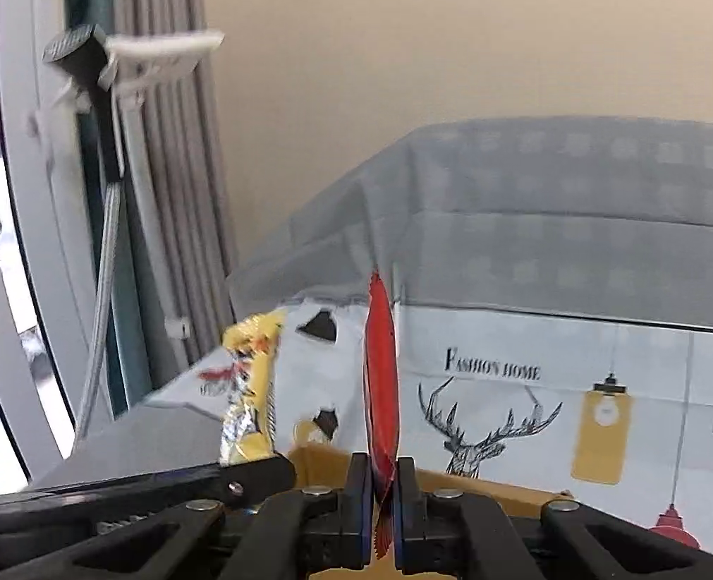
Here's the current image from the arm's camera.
### Pick the nearer of the surface at (569, 476) and the surface at (307, 9).
the surface at (569, 476)

### For this image, determine the depth of the surface at (190, 238). In inches, please.
38.6 inches

### depth check: the surface at (603, 272) vs the surface at (469, 113), which is farther
the surface at (469, 113)

### Which is the more faraway one, the surface at (479, 532) or the surface at (15, 339)?
the surface at (15, 339)

### how far is it the surface at (603, 272) to the surface at (190, 238)
In inches, please.
29.0 inches

### Please give distance of the surface at (307, 9) from the surface at (569, 476). In inches, please.
34.1 inches

